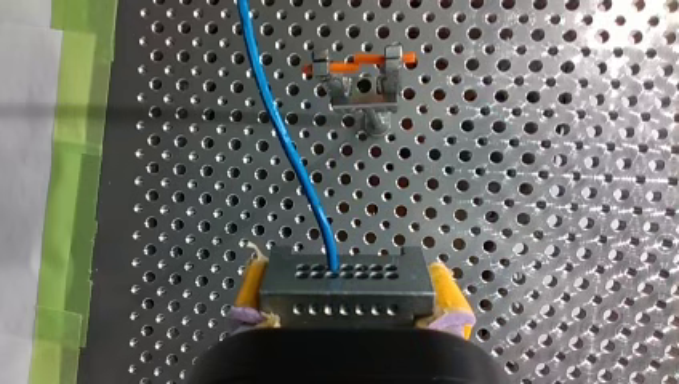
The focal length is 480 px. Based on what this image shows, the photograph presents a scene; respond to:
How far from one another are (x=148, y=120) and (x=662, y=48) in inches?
13.54

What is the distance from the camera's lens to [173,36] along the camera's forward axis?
1.113ft

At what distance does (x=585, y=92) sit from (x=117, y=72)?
1.043ft

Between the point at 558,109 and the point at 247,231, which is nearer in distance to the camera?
the point at 558,109

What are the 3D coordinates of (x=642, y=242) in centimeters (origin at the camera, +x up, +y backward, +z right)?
(-2.3, -30.8, 19.2)

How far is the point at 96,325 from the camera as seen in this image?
1.180 feet

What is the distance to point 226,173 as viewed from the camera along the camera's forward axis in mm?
340

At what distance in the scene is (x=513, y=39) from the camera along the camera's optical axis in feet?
1.030

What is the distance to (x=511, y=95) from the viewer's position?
315mm

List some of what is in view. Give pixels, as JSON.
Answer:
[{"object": "connector", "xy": [348, 288]}, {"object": "clip post", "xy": [361, 82]}]

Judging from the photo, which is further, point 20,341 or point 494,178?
point 20,341

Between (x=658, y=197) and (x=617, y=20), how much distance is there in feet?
0.380

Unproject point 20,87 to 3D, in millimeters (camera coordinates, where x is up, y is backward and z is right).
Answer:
(87, -355, -236)

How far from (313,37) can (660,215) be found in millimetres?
253

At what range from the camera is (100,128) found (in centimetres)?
34.8

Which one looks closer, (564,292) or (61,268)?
(564,292)

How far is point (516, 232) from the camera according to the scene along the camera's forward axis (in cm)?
31.6

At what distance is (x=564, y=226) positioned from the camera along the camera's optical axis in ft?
1.028
